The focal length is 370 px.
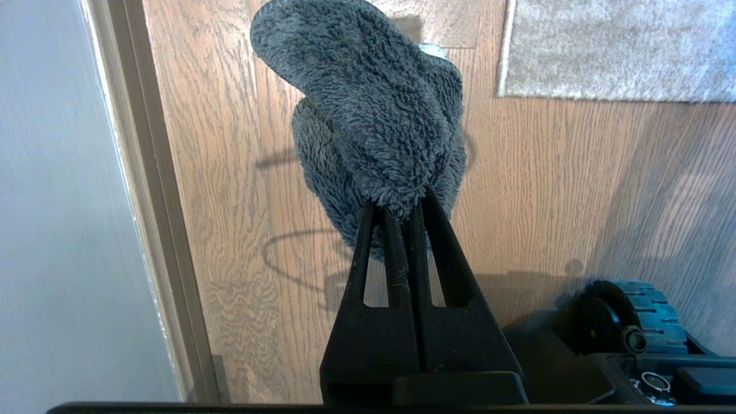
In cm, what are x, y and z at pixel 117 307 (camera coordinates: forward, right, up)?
(40.8, -27.5, -10.2)

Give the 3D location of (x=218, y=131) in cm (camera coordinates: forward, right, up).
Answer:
(45.9, -18.4, 10.2)

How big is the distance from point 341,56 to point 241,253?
0.462 meters

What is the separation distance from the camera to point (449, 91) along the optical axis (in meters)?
0.132

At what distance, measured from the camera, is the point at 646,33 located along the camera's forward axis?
15.90 inches

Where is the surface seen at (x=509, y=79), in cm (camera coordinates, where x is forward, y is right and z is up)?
(43.1, 16.2, 15.6)

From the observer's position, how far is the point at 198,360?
1.857 ft

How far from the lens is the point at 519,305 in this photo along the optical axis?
567mm

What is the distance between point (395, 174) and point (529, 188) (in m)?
0.426

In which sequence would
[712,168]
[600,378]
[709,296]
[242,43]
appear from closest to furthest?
[600,378] → [242,43] → [712,168] → [709,296]

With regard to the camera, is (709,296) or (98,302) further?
(709,296)

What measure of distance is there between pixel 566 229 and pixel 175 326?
54.8 centimetres

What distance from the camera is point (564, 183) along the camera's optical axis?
487 millimetres

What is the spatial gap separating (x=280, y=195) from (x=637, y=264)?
0.513 m

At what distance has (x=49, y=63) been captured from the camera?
30.8 cm

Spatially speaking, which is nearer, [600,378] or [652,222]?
[600,378]

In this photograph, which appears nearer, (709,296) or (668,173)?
(668,173)

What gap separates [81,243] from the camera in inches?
13.94

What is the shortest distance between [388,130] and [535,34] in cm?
38.4

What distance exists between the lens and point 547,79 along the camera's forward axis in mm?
428

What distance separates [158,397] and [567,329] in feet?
1.952

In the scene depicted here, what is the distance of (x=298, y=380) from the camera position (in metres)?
0.628

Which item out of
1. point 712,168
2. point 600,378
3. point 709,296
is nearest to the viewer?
point 600,378
